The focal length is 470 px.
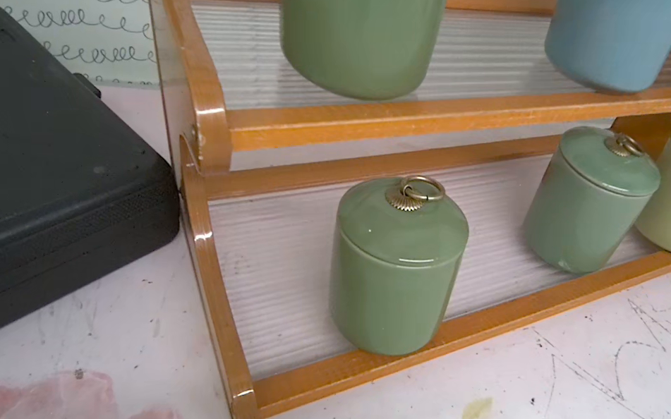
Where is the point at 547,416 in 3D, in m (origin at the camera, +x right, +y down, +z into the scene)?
(0.141, 0.130, 0.288)

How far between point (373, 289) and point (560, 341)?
0.18 m

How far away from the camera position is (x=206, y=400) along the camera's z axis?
28.3 cm

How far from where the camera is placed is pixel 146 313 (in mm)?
320

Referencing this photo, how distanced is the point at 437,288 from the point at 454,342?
0.195ft

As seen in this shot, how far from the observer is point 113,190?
0.31 metres

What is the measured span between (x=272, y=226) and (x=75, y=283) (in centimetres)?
12.5

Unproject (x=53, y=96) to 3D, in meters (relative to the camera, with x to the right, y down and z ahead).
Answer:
(-0.176, -0.066, 0.355)

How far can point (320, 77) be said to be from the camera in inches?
8.85

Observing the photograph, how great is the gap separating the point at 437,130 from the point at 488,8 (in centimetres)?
16.8

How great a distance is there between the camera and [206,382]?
0.29m

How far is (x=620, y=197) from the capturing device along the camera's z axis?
309mm

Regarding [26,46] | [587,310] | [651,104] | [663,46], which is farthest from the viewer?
[26,46]

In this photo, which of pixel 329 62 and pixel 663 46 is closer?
pixel 329 62

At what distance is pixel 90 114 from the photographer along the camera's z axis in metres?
0.35

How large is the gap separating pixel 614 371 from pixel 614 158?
0.491 ft

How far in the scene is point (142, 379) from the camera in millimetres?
290

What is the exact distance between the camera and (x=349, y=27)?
0.675 feet

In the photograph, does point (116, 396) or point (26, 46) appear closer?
point (116, 396)

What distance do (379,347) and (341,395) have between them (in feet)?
0.14

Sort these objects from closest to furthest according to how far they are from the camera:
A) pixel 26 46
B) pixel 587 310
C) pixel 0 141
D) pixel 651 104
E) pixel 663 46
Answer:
pixel 663 46, pixel 651 104, pixel 0 141, pixel 587 310, pixel 26 46

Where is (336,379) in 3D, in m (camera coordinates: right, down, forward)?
(0.002, 0.091, 0.270)
